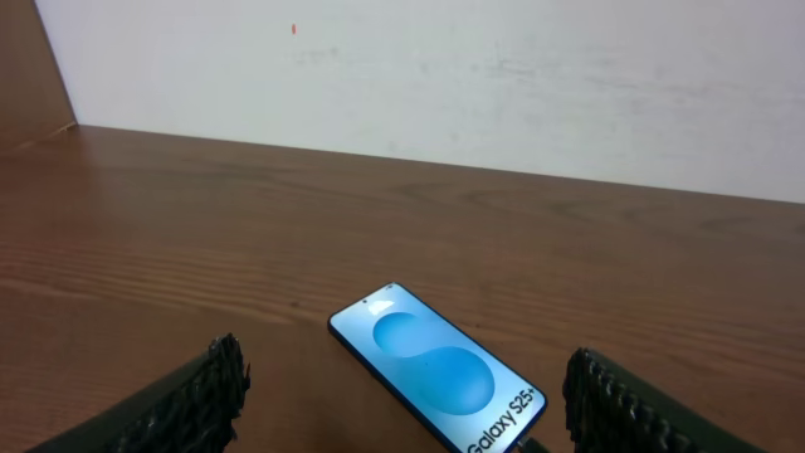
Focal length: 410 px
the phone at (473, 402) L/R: right
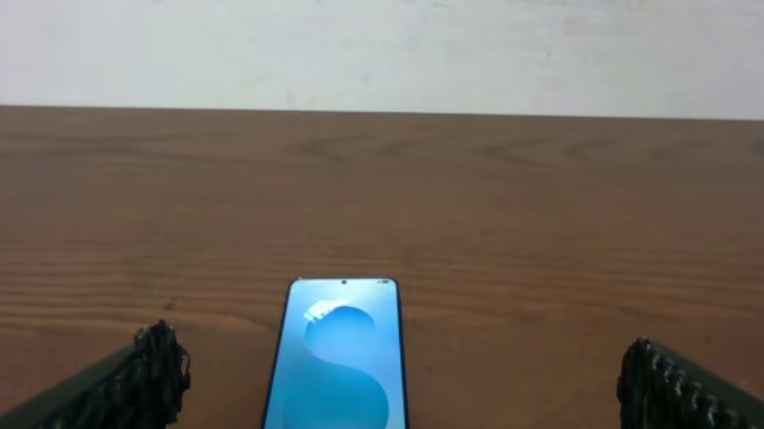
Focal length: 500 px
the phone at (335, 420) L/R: left
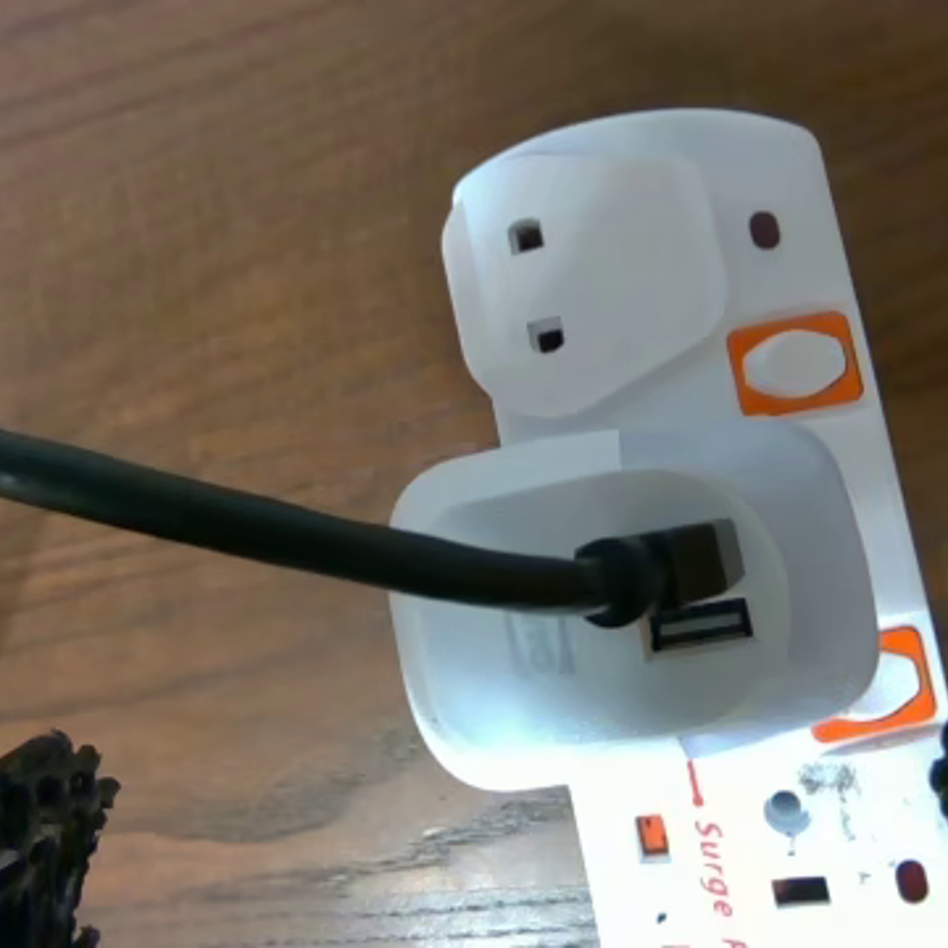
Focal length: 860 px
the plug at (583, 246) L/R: right
